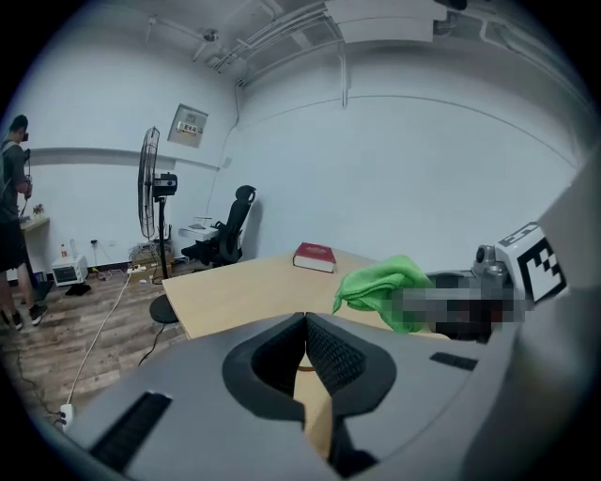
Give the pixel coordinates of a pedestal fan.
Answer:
(149,187)

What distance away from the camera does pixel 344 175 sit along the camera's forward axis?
3.483 feet

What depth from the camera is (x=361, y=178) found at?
39.30 inches

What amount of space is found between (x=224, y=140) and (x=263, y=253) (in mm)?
1897

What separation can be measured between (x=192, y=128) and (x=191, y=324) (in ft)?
8.108

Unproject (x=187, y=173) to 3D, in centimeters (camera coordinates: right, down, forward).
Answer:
(-162.2, -95.2, 154.4)

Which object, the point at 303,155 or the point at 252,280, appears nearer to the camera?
the point at 252,280

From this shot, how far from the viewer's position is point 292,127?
127.2cm

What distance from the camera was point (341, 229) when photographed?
1114 millimetres

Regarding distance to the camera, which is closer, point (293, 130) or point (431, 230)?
point (431, 230)

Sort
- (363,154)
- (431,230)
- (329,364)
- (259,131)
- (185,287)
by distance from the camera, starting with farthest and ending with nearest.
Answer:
(259,131)
(363,154)
(431,230)
(185,287)
(329,364)

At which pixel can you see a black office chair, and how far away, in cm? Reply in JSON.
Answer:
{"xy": [232, 224], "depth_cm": 128.8}

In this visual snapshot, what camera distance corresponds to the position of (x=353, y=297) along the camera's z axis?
14.4 cm

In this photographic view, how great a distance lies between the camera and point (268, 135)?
4.774ft

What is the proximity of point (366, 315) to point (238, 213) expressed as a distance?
1.335m

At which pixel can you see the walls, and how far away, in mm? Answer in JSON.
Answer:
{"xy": [404, 178], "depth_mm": 835}

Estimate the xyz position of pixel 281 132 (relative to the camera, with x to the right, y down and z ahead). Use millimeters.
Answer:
(-250, -1214, 1353)

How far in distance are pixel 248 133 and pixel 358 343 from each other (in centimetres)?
235.2

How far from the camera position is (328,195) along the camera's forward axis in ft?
3.775

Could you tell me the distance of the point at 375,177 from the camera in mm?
942
